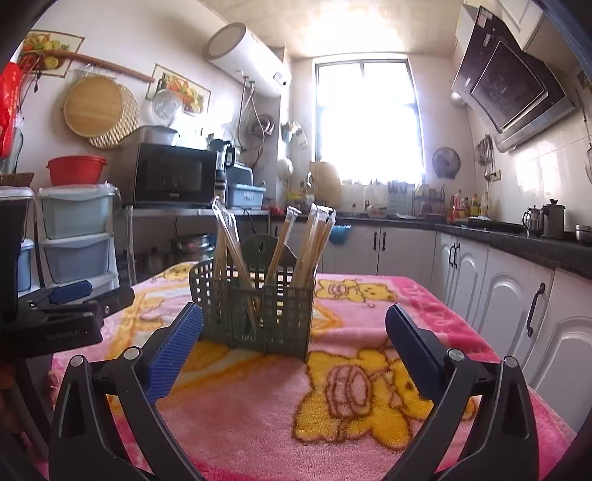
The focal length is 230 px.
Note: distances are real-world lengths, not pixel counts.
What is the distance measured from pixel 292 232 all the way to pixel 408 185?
1.160 meters

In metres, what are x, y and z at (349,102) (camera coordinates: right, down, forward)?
(0.608, -1.556, 2.102)

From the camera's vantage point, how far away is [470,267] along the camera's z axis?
74.2 cm

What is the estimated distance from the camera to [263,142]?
187.9 centimetres

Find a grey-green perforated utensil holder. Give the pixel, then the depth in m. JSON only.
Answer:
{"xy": [255, 315], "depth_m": 0.291}

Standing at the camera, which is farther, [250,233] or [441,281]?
[250,233]

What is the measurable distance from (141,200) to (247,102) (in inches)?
57.06

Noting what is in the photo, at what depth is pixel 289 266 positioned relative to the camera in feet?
1.136

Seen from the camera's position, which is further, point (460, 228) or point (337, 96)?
point (337, 96)

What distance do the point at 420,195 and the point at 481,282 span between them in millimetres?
1344

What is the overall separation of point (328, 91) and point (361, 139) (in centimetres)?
74.7

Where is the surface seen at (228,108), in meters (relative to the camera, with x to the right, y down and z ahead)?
(-0.569, -1.175, 1.669)

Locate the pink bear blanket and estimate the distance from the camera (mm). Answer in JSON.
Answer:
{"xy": [333, 407], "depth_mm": 191}

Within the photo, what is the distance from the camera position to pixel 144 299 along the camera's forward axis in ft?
1.422

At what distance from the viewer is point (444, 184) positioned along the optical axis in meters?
1.699

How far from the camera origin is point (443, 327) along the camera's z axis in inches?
13.19

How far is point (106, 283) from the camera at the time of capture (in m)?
0.653

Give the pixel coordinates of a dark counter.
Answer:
(518, 241)

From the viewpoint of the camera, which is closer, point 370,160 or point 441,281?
point 441,281

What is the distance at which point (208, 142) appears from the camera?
5.069ft
